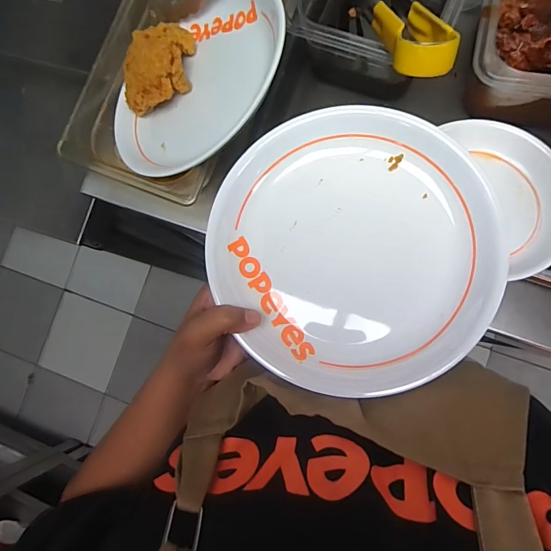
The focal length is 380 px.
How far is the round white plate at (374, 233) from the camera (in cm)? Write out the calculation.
Opposite edges: (206, 251), (507, 251)
True size ≈ 24.3 cm
Size in the image = 507 - 206 = 301 px
Distance from the camera = focal length · true size / size in the image = 380 · 24.3 / 301 = 30.7 cm
